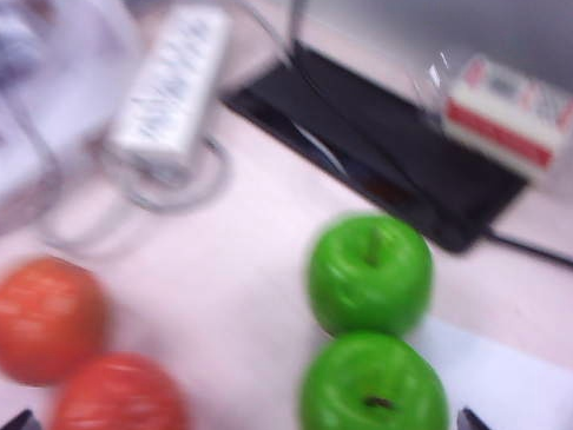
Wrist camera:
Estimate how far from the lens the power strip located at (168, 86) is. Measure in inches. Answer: Around 17.9 inches
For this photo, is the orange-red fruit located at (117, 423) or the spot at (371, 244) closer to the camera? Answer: The orange-red fruit located at (117, 423)
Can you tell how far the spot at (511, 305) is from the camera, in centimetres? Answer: Around 35.5 centimetres
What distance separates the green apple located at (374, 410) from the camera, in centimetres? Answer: Around 25.4 centimetres
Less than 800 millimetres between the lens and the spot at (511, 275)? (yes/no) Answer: Yes
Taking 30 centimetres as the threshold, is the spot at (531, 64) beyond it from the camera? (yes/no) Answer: Yes
